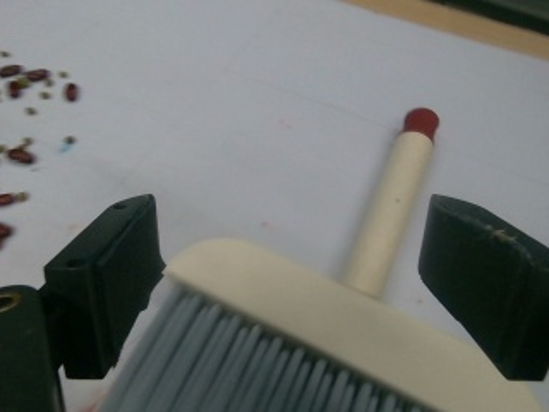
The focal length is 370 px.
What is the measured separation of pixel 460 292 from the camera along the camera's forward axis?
3.39 inches

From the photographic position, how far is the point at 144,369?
0.144 metres

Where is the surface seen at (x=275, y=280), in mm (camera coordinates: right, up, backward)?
(0, -32, -159)

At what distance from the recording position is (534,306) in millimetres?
68

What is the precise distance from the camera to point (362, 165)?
23.7 centimetres

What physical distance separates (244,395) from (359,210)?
0.391 feet

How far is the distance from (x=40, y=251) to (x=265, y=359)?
0.405 feet

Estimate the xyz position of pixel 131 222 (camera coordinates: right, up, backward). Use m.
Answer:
(-0.032, -0.004, -0.081)

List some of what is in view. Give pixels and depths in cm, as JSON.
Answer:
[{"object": "red-tipped handle", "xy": [393, 201], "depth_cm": 21.6}]

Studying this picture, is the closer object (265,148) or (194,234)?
(194,234)

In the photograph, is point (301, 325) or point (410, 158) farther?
point (410, 158)

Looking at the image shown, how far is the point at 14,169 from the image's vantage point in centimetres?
20.6

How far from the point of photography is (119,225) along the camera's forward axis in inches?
3.08

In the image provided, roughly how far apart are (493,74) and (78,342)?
350 mm

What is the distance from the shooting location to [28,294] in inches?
2.50

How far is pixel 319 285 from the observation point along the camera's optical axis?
15.9 cm

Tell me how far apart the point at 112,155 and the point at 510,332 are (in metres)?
0.212

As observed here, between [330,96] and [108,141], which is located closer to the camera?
[108,141]
